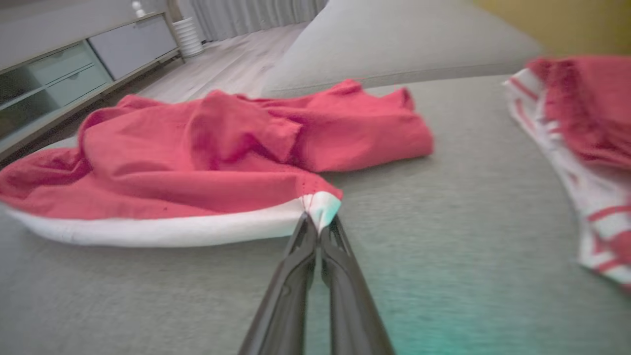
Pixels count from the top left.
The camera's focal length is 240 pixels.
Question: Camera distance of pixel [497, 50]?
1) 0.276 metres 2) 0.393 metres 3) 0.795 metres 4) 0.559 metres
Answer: 2) 0.393 metres

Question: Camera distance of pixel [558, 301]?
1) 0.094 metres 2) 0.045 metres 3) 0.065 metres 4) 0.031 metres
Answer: 1) 0.094 metres

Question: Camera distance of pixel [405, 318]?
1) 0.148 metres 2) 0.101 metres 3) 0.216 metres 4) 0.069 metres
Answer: 2) 0.101 metres

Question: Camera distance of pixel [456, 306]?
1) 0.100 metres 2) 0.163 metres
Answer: 1) 0.100 metres

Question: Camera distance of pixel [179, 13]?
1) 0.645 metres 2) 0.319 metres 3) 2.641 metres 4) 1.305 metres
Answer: 3) 2.641 metres

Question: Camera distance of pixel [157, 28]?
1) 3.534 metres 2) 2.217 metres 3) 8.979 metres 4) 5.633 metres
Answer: 2) 2.217 metres

